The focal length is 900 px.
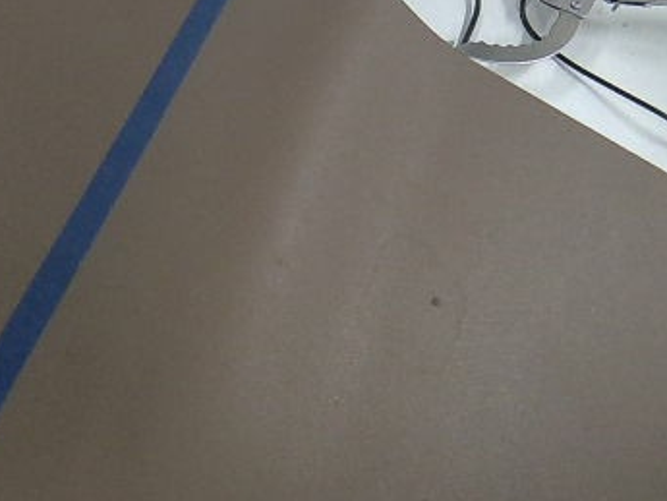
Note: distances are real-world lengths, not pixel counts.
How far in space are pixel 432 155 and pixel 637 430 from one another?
0.128 metres

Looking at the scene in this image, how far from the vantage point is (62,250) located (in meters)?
0.275

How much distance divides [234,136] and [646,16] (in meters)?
0.413

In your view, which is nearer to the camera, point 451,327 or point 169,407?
point 169,407

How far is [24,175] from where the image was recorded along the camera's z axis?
281 millimetres

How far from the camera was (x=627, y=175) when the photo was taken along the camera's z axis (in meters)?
0.392

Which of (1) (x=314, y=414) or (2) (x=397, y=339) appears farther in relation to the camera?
(2) (x=397, y=339)

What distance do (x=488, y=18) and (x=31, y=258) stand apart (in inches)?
14.69

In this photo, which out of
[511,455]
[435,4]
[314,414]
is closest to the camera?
[314,414]

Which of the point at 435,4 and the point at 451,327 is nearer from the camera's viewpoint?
the point at 451,327

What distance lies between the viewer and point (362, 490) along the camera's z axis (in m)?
0.282

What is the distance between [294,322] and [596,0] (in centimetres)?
41.2

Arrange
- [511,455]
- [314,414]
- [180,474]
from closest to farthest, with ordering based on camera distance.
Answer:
[180,474] → [314,414] → [511,455]

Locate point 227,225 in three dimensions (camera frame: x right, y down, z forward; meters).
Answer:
(-0.036, -0.008, 0.302)

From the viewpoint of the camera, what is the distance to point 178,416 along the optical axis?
0.882 ft

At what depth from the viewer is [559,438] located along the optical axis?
32.0cm

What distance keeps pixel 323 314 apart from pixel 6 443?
108 millimetres

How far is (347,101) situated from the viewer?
34.5 centimetres

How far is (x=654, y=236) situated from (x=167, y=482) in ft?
0.763

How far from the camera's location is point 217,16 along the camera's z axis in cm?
33.7

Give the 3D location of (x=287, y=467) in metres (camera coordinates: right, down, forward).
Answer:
(-0.014, 0.066, 0.276)

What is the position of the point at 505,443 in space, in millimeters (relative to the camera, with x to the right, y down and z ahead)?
(59, 66, 310)

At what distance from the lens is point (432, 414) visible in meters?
0.304
